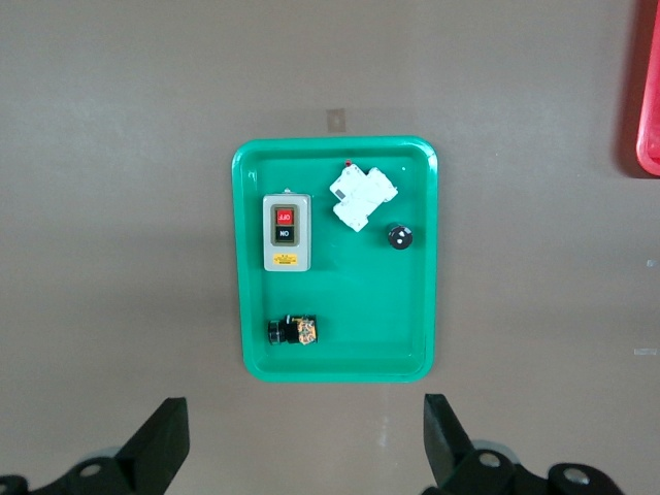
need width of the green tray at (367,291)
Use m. 0.260 metres
